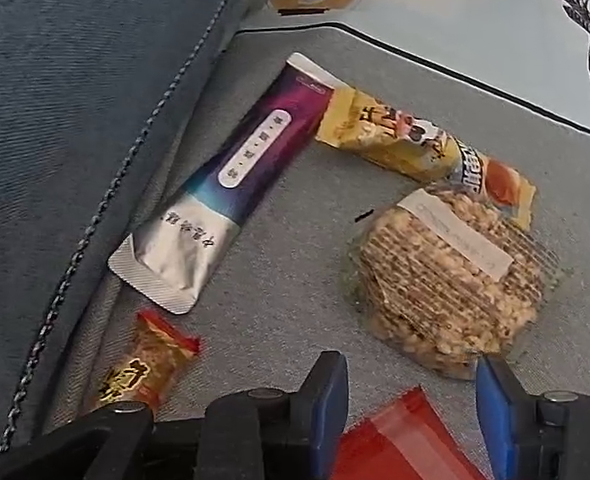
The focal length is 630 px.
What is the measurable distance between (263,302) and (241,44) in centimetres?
17.4

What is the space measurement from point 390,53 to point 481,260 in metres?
0.16

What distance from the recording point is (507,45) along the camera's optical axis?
400 mm

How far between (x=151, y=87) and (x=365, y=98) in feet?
0.36

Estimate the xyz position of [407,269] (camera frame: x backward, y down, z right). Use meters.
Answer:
(-0.253, 0.012, 0.045)

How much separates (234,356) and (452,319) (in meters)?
0.09

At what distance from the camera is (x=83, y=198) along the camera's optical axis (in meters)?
0.21

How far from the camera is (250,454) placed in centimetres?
8.4

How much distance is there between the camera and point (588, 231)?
319mm

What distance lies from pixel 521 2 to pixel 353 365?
0.33m

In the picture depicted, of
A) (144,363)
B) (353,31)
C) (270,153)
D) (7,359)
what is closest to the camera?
(7,359)

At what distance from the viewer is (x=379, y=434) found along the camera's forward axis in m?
0.23

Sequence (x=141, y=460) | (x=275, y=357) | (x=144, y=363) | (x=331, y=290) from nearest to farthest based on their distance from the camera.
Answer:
1. (x=141, y=460)
2. (x=144, y=363)
3. (x=275, y=357)
4. (x=331, y=290)

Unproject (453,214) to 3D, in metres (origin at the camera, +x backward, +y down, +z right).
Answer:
(-0.268, -0.011, 0.069)

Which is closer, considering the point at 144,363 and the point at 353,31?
the point at 144,363

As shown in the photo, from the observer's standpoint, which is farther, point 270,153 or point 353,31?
point 353,31

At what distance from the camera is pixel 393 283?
25.0cm

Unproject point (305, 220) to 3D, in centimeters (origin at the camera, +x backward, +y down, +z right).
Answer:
(-29.3, -0.9, 0.5)

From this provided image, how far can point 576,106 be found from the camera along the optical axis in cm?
38.2

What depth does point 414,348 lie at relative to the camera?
248 mm

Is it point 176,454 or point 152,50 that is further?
point 152,50

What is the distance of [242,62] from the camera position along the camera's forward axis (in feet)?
1.15

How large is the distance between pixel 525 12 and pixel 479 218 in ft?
0.81
